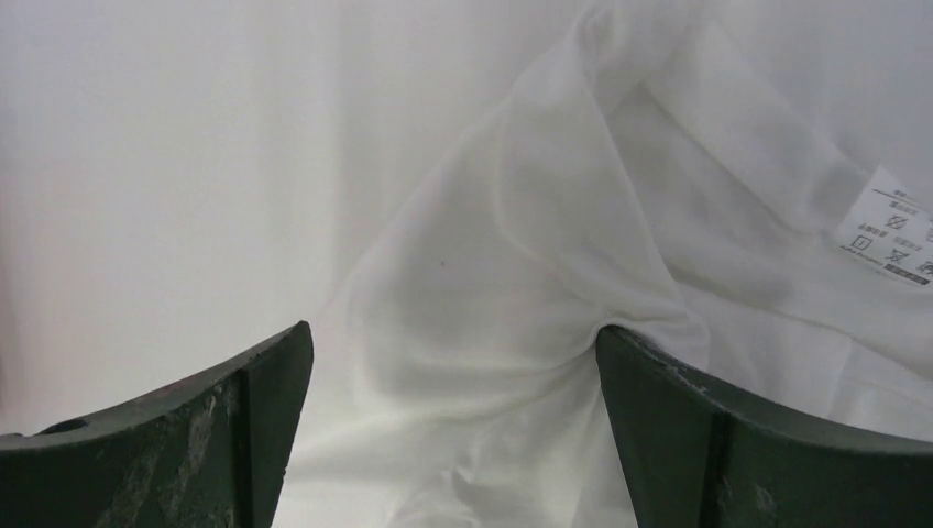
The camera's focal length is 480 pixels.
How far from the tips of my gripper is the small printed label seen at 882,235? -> 11.5 cm
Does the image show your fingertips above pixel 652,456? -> yes
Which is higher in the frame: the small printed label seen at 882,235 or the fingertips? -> the small printed label seen at 882,235
